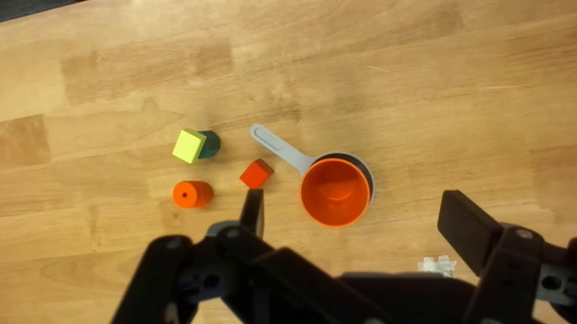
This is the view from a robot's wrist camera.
camera-to-short ridged orange cylinder at (193, 194) distance: 443 mm
the short ridged orange cylinder at (193, 194) grip opening: 36 mm
width of the yellow block at (191, 140): 32 mm
camera range to the green block at (211, 147): 444 mm
max dimension of the short ridged orange cylinder at (193, 194): 53 mm
required jaw opening for the orange block at (257, 173): 39 mm
